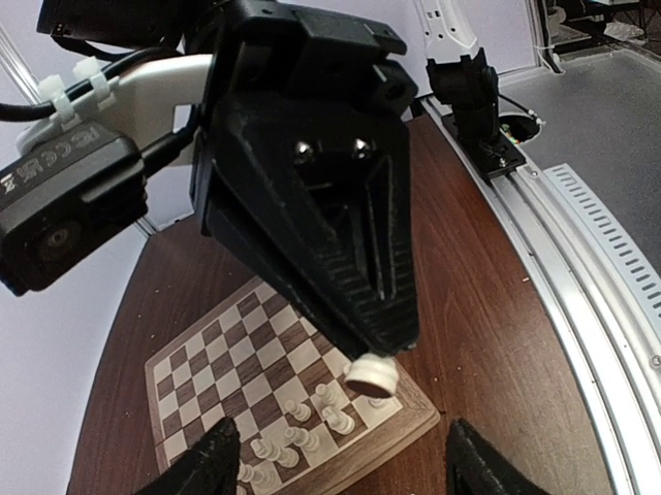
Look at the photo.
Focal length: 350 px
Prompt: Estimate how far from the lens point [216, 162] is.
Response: Roughly 9.8 centimeters.

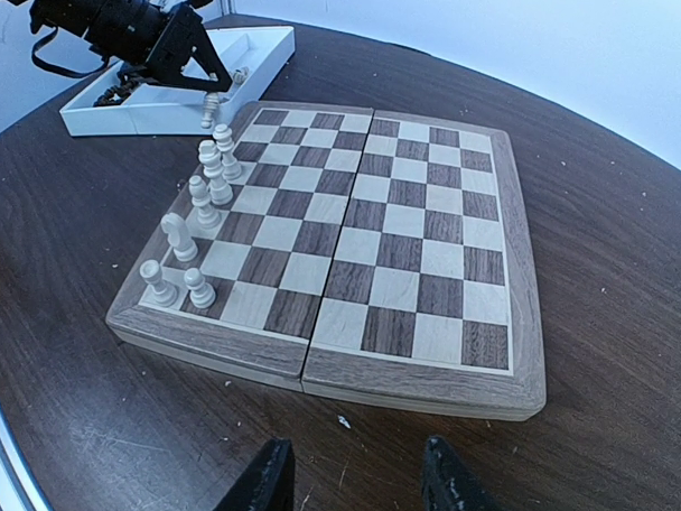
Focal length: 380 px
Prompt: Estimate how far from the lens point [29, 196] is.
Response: Roughly 34.7 centimeters.

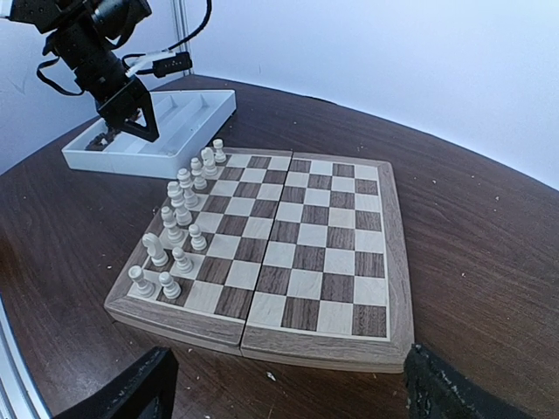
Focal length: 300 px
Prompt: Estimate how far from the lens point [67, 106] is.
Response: Roughly 59.5 centimeters.

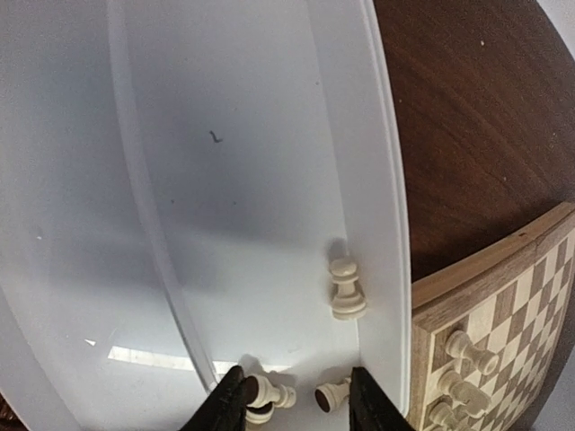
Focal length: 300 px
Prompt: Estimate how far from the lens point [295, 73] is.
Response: Roughly 11.5 centimeters.

